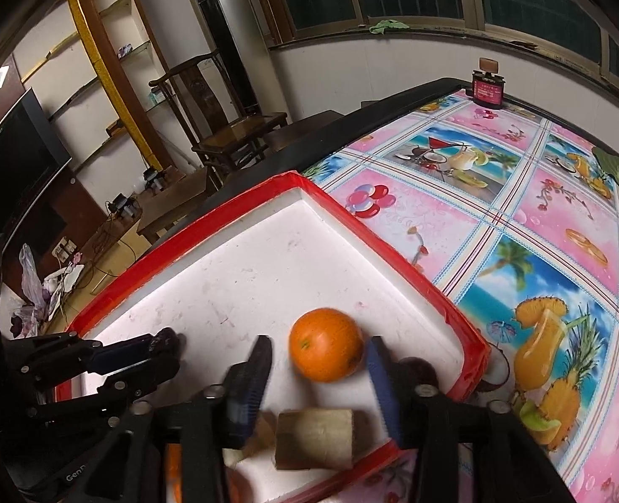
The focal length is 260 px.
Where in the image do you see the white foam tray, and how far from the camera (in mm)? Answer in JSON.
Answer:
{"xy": [227, 277], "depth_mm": 192}

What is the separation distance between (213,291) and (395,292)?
0.13m

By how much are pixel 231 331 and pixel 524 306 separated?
0.640ft

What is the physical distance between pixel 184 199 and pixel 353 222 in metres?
0.98

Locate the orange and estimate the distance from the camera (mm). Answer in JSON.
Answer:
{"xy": [326, 350], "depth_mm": 106}

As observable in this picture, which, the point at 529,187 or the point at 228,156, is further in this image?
the point at 228,156

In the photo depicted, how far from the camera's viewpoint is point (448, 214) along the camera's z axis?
18.5 cm

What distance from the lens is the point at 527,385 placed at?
9.2 centimetres

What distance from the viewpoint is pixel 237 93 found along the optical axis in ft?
4.64

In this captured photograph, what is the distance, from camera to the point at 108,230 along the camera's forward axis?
137.6 cm

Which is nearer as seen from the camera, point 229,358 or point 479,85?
point 229,358

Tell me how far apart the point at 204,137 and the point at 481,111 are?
1549mm

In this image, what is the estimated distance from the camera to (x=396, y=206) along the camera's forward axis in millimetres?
205

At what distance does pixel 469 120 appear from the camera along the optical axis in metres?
0.29

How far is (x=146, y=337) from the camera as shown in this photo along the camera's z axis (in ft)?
0.47

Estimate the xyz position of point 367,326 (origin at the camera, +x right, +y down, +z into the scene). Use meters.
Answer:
(0.033, 0.043, 0.141)

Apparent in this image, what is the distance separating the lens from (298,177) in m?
0.21

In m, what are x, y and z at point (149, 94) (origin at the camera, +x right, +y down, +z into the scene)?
(-1.093, -1.105, 1.276)

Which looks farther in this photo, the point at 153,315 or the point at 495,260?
the point at 153,315
